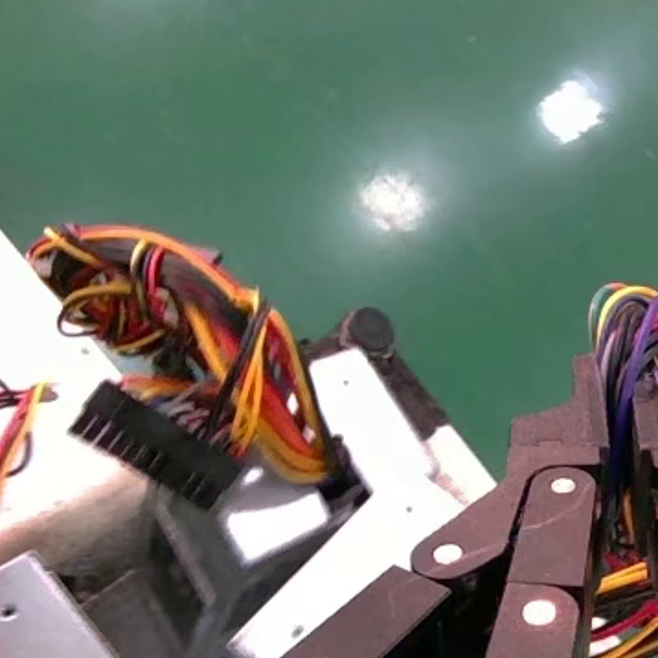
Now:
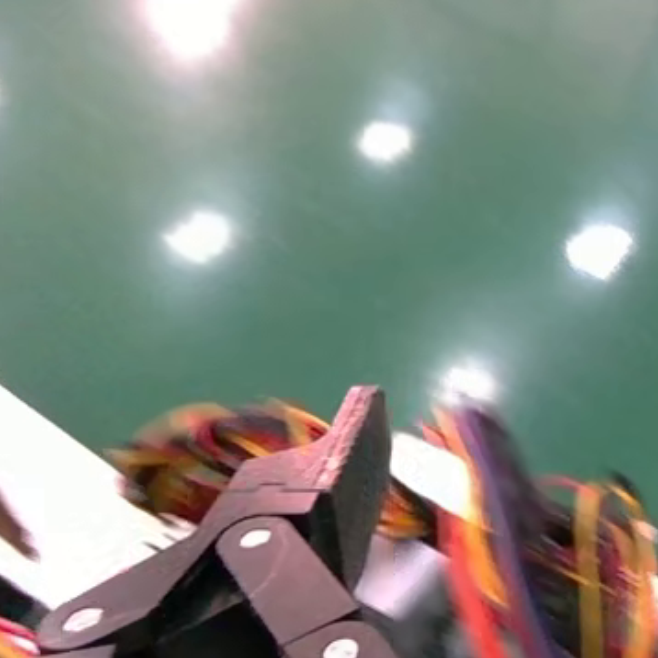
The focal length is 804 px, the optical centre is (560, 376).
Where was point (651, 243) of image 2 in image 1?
[623, 130]
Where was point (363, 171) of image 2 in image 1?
out of view
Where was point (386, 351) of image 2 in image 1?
[325, 148]
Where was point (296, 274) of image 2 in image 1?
[250, 29]
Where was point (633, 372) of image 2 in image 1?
[562, 253]
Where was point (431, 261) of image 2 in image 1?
[397, 67]
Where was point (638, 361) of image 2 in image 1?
[571, 244]
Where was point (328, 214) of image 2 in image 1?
out of view
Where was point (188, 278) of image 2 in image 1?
out of view
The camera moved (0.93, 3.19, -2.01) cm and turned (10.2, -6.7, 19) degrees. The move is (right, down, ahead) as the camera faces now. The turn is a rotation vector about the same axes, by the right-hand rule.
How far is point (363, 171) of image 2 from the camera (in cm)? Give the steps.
Match in image 1: out of view, so can't triangulate
Depth ≈ 221.2 cm
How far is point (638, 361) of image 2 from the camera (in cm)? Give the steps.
Match in image 1: (571, 244)
Lens distortion: small
Corrected for the turn = (571, 244) rotated by (-10.2, 6.7, -19) degrees = (643, 374)
Shift in y = 374 - 361 = 13 px
Pixels from centre = 374 - 376 = -2 px
Depth = (focal length * move down - pixels from centre * move ahead) / shift = (804 * 3.19 - (-2) * (-2.01)) / 13 = (2564.76 - 4.02) / 13 = 2560.74 / 13 = 197.0 cm
